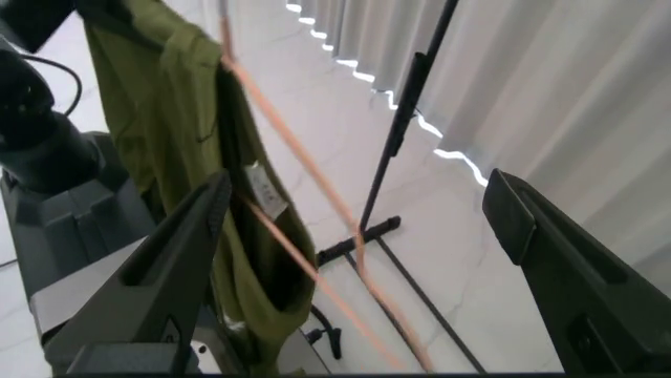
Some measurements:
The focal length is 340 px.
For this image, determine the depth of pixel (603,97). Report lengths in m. 1.02 m.
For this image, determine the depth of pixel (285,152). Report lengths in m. 1.50 m.
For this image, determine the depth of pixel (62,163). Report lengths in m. 0.41 m.
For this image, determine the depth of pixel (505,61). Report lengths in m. 1.26 m.
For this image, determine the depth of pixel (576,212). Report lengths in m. 1.23 m.
